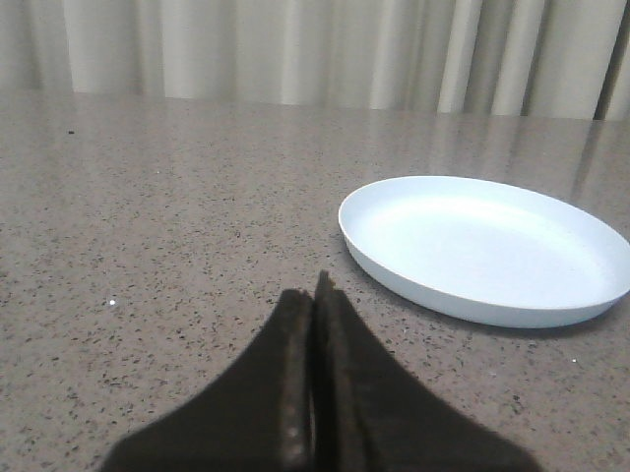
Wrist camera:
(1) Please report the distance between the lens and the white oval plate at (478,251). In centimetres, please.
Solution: 32.9 cm
